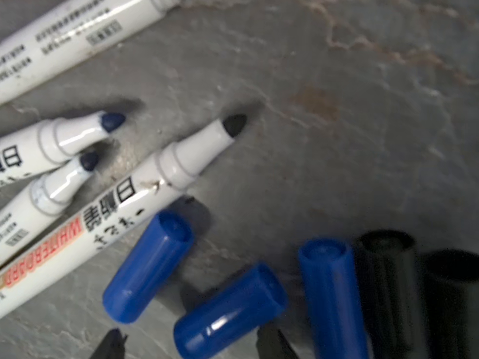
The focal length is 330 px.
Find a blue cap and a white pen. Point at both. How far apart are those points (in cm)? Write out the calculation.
Blue cap: pixel (250, 302), depth ≈ 9.0 cm
White pen: pixel (163, 176), depth ≈ 8.6 cm
Difference in the image plane ≈ 4.0 cm
Depth difference = 9.0 − 8.6 = 0.4 cm
Straight-line distance = √(difference in the image plane² + depth difference²) = √(4.0² + 0.4²) = 4.0 cm
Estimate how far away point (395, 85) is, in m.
0.08
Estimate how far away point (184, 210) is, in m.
0.10
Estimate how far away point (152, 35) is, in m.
0.09
